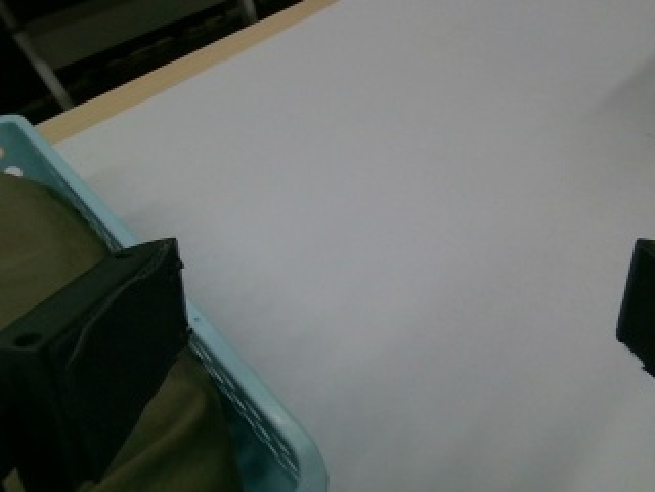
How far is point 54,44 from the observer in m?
1.44

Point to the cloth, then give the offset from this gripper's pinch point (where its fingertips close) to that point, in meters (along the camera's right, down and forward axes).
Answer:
(7,236), offset (-0.163, -0.011, 0.099)

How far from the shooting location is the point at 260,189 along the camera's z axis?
31.0 cm

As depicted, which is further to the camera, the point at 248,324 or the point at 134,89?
the point at 134,89

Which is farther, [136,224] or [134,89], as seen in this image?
[134,89]

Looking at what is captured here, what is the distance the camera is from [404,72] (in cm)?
39.3

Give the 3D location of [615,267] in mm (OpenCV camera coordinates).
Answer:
(156, 12, 226)

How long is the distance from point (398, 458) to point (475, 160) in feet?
0.66

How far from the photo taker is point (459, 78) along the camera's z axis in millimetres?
374

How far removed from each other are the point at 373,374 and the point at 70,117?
431 mm

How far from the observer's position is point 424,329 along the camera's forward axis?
219 mm

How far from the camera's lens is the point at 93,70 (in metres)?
1.85

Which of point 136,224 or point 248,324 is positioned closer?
point 248,324

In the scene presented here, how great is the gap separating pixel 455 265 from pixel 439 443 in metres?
0.10

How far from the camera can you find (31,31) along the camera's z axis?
4.621 feet

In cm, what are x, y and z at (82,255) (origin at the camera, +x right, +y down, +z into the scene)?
(-10.8, 0.4, 20.7)

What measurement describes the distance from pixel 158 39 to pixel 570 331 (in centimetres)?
209.5

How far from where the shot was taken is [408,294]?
0.769 ft
